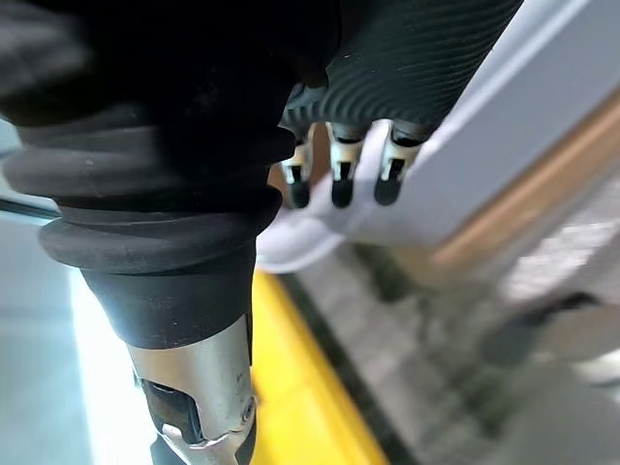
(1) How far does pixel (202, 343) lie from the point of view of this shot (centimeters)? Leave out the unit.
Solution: 7.7
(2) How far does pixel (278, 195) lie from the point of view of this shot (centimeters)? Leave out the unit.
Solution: 7.6
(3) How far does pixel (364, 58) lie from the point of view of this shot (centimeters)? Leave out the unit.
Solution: 7.8
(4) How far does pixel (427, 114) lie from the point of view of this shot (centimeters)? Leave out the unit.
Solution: 11.3
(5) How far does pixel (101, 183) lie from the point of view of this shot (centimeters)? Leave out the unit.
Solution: 4.6
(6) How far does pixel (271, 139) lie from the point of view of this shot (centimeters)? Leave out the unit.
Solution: 6.3
